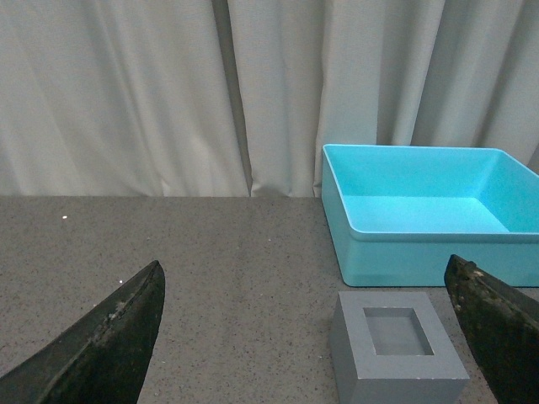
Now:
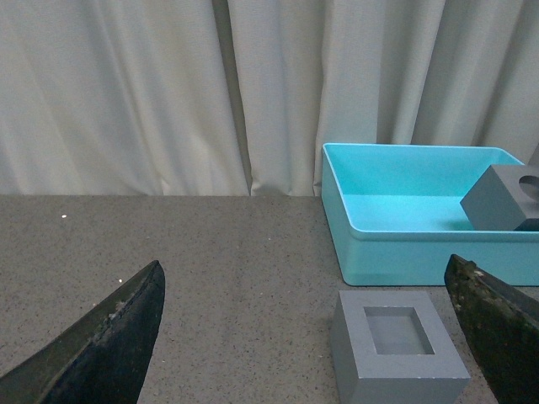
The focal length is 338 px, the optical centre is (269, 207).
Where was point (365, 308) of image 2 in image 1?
[365, 309]
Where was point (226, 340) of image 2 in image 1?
[226, 341]
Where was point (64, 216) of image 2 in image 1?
[65, 217]
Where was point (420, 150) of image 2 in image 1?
[420, 151]
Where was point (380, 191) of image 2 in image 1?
[380, 192]
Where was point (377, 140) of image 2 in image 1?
[377, 142]
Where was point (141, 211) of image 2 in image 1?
[142, 212]
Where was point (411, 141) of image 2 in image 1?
[411, 142]
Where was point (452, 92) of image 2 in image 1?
[452, 93]
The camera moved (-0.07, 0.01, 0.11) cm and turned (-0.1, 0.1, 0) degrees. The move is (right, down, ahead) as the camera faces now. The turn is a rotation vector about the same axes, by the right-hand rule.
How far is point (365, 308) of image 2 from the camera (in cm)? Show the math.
Match in image 1: (365, 309)
Lens distortion: small
Corrected for the turn = (365, 309) rotated by (0.1, -0.1, 0) degrees = (364, 308)
Disparity in x = 364 - 365 = -1 px, too small to triangulate
Estimated depth ~ 32.0 cm
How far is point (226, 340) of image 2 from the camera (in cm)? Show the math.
Match in image 1: (226, 341)
Lens distortion: small
Corrected for the turn = (226, 341) rotated by (0.1, -0.1, 0) degrees = (225, 340)
Disparity in x = 225 - 226 = -1 px, too small to triangulate
Estimated depth ~ 37.4 cm
